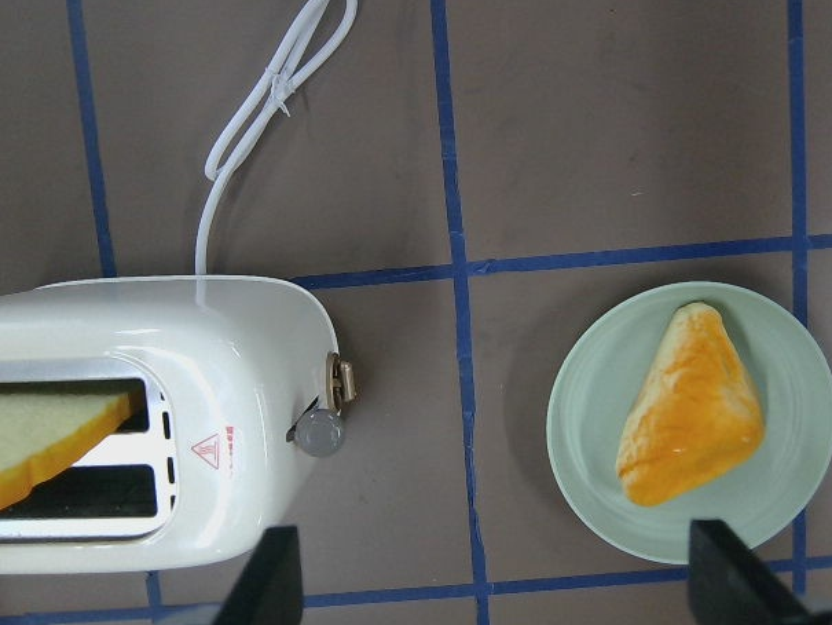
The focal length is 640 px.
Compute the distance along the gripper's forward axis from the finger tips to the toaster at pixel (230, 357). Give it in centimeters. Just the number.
14.1
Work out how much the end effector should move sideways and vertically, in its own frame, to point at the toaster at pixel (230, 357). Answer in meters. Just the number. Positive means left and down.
0.112, -0.022
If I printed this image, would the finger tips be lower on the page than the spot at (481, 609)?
no
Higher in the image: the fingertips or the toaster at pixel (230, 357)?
the toaster at pixel (230, 357)
